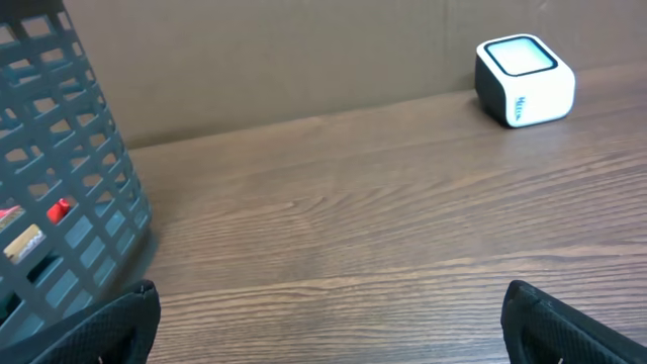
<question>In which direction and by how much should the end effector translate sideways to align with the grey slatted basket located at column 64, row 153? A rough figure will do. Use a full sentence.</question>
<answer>Lining my fingers up with the grey slatted basket located at column 64, row 153 takes a sideways move of 0.20 m left.</answer>
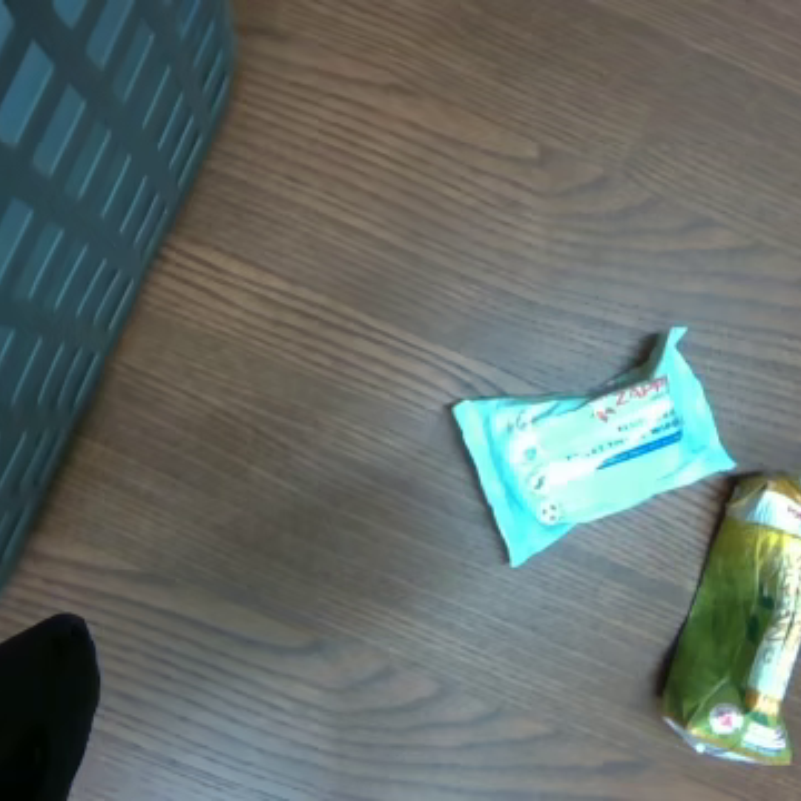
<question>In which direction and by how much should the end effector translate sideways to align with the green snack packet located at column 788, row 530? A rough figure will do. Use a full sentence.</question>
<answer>Lining my fingers up with the green snack packet located at column 788, row 530 takes a sideways move of 0.15 m right.</answer>
